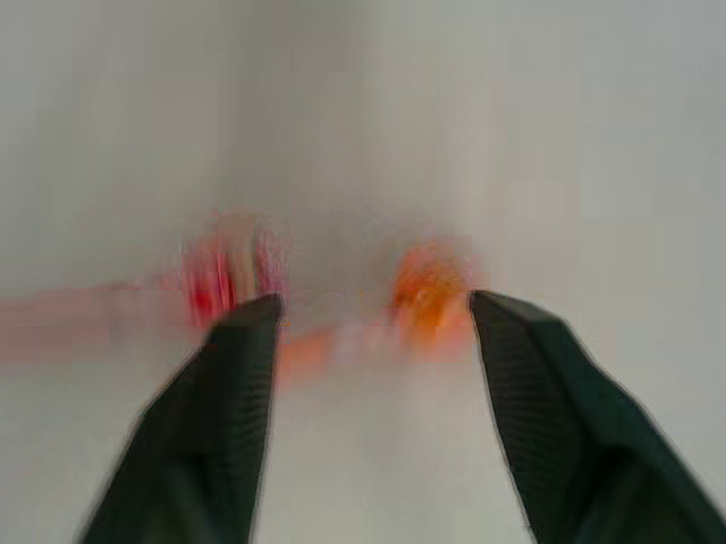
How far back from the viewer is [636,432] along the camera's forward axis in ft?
0.201

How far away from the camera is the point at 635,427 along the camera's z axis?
0.061 metres

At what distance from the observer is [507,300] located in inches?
3.53

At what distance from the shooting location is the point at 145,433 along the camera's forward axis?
0.066m

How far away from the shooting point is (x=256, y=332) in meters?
0.077

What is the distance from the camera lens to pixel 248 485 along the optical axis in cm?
7.3

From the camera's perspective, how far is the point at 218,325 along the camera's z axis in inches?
3.03

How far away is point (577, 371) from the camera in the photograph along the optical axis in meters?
0.066

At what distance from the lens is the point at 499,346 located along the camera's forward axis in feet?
0.279
